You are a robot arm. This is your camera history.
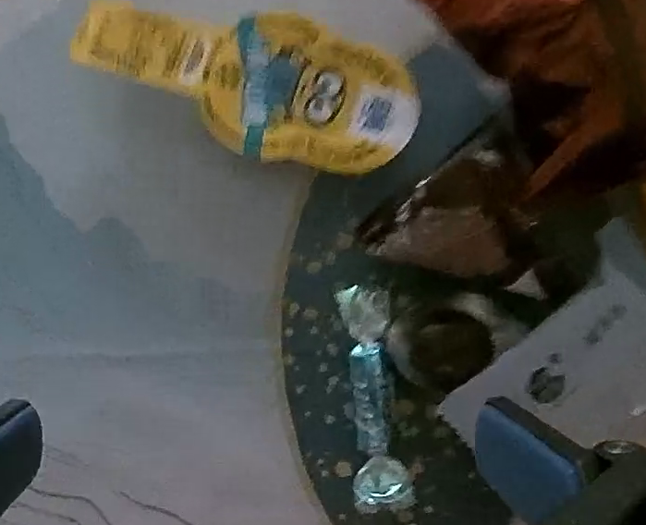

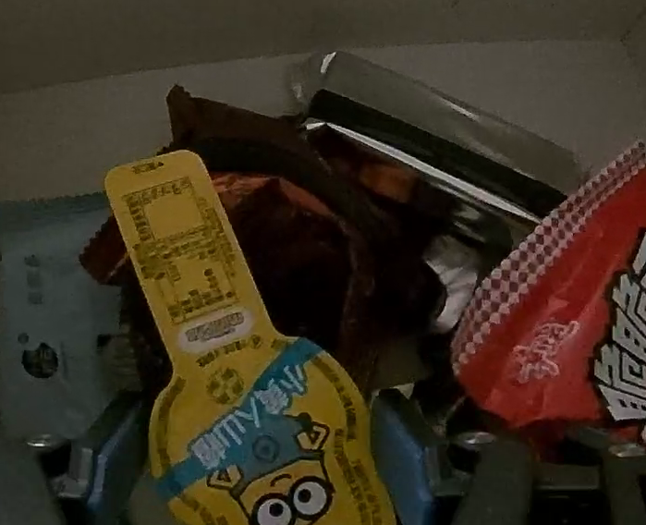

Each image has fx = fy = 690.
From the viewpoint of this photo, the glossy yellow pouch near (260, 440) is 14.6 cm away.
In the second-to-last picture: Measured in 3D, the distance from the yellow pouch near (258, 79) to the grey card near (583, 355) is 13.5 cm.
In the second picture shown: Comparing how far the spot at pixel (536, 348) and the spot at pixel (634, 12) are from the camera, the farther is the spot at pixel (634, 12).
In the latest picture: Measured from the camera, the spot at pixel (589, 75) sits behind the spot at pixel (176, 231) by 11.2 cm.
